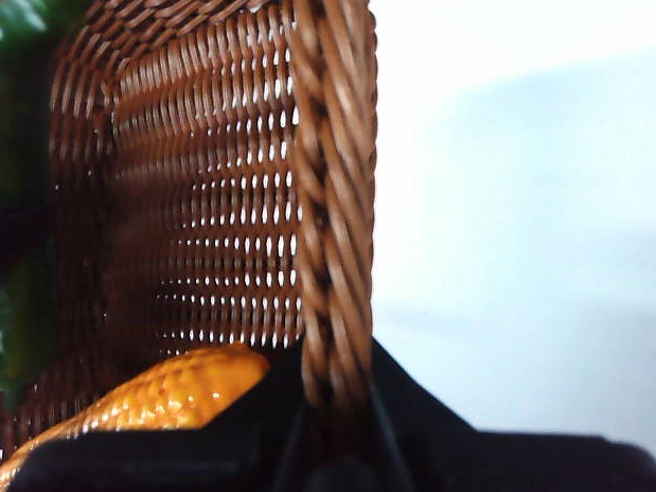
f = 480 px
The camera is separated from point (590, 308) by 26 cm.
As far as I can tell, the bumpy orange-yellow corn at (158, 390) is 15 cm from the camera.
Going straight from point (78, 40) to the bumpy orange-yellow corn at (158, 390) covers 16 cm.
The camera sees point (305, 392) at a depth of 9 cm.
The camera sees point (78, 40) at a depth of 21 cm.
